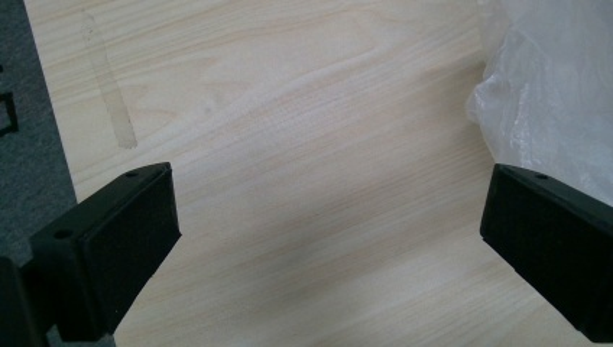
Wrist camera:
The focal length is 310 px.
Query: Compute the depth of the point at (561, 146) in camera coordinates.
Result: In camera coordinates, the point at (561, 146) has a depth of 159 millimeters.
Query: From where this photo was taken, how far away is the point at (391, 310)?
Result: From where the picture was taken, the point at (391, 310) is about 143 millimeters away.
Query: What's the straight distance from the point at (158, 151) over to the point at (153, 200)?
Result: The real-world distance between the point at (158, 151) and the point at (153, 200) is approximately 88 millimeters.
Query: Verify: the point at (158, 151) has smaller depth from the camera than the point at (153, 200). (Y/N)
Result: N.
